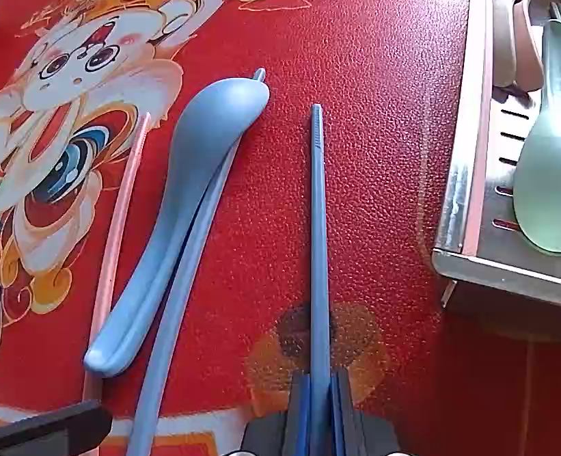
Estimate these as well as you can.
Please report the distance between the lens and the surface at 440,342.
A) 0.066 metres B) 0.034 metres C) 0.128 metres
C
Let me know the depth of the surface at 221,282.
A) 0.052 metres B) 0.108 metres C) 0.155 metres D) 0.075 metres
C
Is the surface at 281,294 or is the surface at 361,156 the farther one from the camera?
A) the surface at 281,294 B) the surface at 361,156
B
